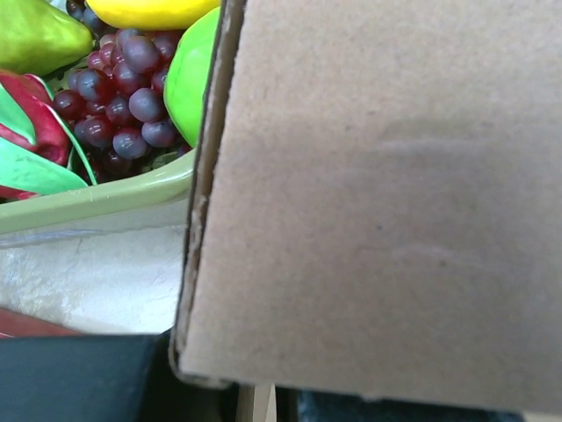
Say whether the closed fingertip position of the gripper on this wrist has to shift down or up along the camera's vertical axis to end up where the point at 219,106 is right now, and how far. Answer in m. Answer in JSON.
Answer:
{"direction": "up", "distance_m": 0.042}

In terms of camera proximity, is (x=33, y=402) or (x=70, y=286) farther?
(x=70, y=286)

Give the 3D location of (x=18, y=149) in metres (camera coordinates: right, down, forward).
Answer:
(-0.163, -0.039, 0.205)

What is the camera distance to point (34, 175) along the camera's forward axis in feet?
0.683

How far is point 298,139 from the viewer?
0.054m

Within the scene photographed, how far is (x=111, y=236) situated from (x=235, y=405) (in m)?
0.274

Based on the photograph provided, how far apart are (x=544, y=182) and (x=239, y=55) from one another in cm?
5.1

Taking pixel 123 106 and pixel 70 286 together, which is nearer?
pixel 123 106

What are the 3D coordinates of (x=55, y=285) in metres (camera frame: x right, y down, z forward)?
(-0.212, 0.066, 0.311)

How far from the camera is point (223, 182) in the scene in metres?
0.054

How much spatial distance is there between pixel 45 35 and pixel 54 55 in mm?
15

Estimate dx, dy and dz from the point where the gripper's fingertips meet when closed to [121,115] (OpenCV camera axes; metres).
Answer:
(-0.096, -0.086, 0.066)

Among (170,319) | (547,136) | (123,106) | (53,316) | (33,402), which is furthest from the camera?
(53,316)

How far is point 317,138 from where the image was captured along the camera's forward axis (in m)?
0.054

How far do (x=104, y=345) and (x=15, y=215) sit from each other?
114 mm

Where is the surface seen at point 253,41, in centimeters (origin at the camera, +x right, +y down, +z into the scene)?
(-0.6, -2.8, 5.6)

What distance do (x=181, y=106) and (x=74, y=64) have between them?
8.18 inches

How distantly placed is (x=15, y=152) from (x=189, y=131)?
0.412 feet

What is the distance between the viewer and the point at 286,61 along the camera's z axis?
5.6 cm

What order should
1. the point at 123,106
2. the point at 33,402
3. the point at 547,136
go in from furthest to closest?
the point at 123,106 > the point at 547,136 > the point at 33,402

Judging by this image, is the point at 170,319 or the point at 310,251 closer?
the point at 310,251

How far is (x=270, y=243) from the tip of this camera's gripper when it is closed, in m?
0.099

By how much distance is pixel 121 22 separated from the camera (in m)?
0.213

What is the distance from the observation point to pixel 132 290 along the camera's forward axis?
11.48 inches

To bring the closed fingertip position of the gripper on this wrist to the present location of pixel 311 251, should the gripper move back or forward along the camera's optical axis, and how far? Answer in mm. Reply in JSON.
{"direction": "back", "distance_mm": 97}

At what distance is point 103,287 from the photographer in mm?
299

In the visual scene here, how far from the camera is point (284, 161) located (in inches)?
2.10
